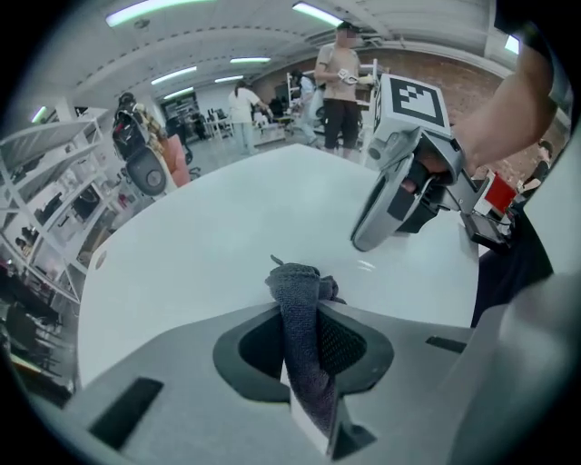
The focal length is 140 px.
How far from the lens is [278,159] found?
395mm

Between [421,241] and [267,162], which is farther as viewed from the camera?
[267,162]

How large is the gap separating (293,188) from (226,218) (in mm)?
149

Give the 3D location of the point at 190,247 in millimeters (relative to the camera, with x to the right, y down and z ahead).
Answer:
(-170, 25, 193)

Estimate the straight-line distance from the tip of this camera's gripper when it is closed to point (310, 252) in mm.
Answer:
80

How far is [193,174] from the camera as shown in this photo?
2351 mm

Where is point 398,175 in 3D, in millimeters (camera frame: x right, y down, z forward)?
(92, -50, 99)

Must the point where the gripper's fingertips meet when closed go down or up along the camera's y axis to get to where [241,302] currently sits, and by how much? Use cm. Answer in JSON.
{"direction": "down", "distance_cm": 2.9}

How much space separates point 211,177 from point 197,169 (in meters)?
3.14

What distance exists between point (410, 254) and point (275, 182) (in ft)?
0.98

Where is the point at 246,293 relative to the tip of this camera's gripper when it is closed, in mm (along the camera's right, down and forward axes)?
(-65, 20, 41)

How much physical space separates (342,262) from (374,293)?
0.06 meters

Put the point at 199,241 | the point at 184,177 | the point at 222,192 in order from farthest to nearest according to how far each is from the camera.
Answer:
the point at 184,177, the point at 222,192, the point at 199,241

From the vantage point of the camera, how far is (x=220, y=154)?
3023 mm

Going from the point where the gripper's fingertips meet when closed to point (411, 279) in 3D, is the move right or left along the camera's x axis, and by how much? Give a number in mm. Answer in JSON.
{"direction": "right", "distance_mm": 150}

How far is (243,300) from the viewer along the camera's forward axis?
0.15m

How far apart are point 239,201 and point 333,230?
0.629ft

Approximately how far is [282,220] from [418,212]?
197mm

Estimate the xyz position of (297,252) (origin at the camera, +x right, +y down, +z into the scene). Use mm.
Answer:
(4, 28, 186)

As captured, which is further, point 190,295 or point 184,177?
point 184,177

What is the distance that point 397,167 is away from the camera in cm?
10.7

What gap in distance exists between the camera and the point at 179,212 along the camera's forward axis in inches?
9.81

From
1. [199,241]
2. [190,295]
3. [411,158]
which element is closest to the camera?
[411,158]

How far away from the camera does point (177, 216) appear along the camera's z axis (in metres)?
0.24

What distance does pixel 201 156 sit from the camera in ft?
9.97

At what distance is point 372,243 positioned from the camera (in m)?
0.13

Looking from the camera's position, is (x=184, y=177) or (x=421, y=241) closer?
(x=421, y=241)
